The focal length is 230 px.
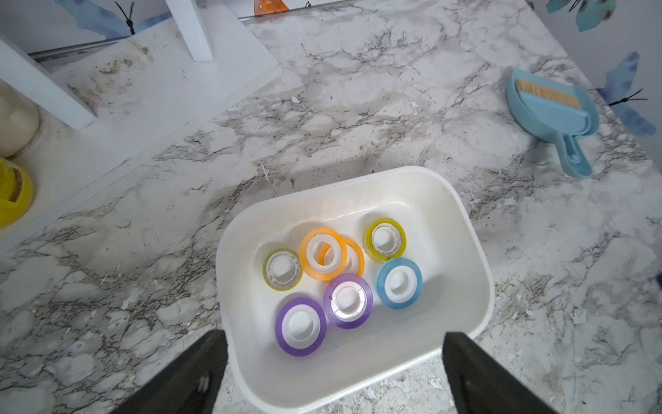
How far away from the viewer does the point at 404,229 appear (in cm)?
29.3

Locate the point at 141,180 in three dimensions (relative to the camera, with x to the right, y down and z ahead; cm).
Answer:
(-22.4, -3.4, 27.0)

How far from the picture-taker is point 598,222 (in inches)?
13.13

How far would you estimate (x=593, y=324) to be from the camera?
292 mm

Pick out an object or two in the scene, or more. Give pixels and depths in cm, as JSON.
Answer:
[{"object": "marble tabletop", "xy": [358, 107], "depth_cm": 33.4}]

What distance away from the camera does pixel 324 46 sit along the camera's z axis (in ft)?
1.170

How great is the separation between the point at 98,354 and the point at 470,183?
0.460 m

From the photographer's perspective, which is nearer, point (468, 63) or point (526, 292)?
point (526, 292)

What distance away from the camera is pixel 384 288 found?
0.256 m

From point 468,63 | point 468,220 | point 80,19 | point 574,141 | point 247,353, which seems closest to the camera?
point 247,353

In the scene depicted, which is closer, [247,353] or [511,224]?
[247,353]

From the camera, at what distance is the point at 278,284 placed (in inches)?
9.73

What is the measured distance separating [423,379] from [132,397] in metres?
0.275

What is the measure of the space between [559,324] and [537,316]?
2.9cm

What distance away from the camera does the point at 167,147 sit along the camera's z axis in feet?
0.920

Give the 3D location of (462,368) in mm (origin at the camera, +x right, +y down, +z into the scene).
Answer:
(45, 51, 81)

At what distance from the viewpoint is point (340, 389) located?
188 millimetres

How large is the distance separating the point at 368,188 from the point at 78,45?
1.383ft
